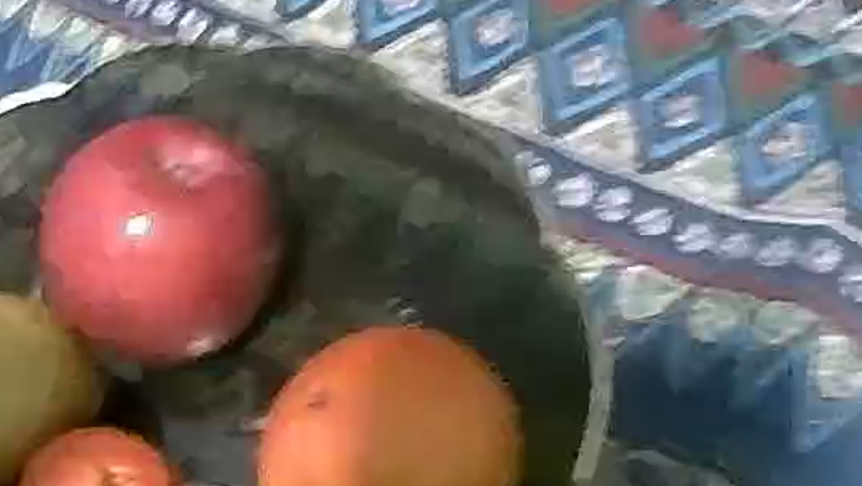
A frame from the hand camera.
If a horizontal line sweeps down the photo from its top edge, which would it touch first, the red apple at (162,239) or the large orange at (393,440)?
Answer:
the red apple
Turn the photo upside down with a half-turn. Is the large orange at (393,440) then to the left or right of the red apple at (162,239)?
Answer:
left
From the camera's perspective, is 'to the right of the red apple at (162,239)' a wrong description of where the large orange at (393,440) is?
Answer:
no
